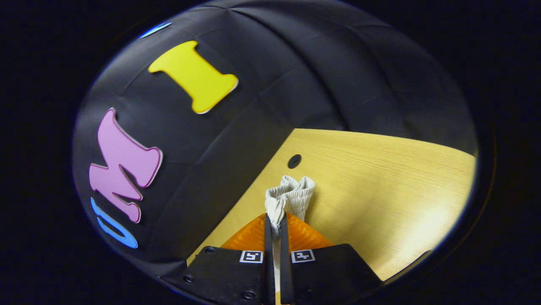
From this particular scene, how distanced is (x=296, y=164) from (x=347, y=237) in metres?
0.237

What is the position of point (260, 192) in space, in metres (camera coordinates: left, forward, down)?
(0.031, 0.371, 0.118)

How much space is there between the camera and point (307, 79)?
1.501 ft

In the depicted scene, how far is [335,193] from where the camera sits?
0.206 m

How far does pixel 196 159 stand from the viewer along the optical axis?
14.54 inches

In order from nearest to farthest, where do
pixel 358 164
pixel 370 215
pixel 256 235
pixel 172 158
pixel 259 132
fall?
pixel 256 235
pixel 370 215
pixel 358 164
pixel 172 158
pixel 259 132

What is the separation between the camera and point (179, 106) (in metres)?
0.307

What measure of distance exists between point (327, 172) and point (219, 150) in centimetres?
31.8

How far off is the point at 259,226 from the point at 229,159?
13.39 inches

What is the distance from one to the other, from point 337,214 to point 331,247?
13.6 cm

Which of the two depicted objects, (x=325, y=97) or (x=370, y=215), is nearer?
(x=370, y=215)

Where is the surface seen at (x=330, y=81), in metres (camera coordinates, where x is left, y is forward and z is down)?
(-0.237, 0.427, -0.338)

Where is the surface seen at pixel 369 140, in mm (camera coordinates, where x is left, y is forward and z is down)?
(-199, 222, -37)

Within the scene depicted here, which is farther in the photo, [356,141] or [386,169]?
[356,141]

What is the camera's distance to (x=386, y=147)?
0.179 metres

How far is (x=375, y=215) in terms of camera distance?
127mm

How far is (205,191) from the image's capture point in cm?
39.5

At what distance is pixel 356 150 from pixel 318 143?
0.395 ft

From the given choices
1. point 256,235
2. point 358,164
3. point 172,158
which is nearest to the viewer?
point 256,235

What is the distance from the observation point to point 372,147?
203 mm

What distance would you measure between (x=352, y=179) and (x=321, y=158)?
10.2 cm

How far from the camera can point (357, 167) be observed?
205 mm

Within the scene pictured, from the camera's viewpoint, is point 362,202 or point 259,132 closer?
point 362,202
